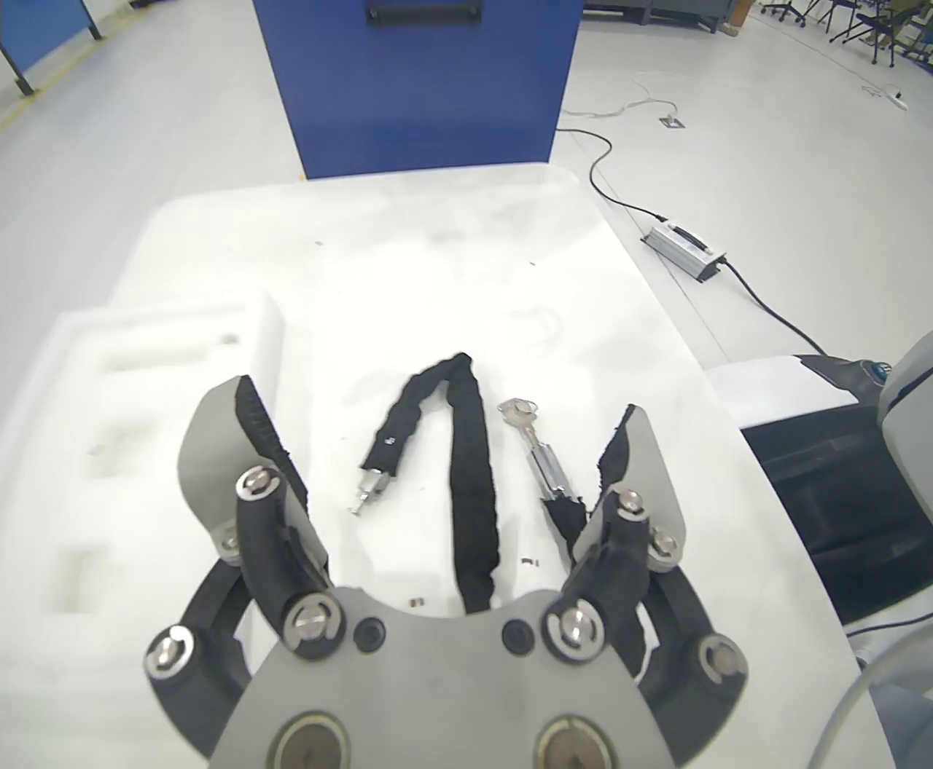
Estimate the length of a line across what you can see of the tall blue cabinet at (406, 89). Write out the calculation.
True size: about 40.1 cm
Edge pixels: (278, 89), (565, 89)
Apparent size = 565 - 278 = 287 px
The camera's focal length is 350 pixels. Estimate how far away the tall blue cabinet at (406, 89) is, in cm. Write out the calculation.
Distance from the camera = focal length * true size / apparent size = 350 * 40.1 / 287 = 48.9 cm
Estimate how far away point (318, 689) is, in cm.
5.2
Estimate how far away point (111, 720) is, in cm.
18.3
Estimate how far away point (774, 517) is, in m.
0.252
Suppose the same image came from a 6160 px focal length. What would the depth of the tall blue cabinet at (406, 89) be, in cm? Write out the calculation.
Distance from the camera = focal length * true size / apparent size = 6160 * 40.1 / 287 = 860.7 cm
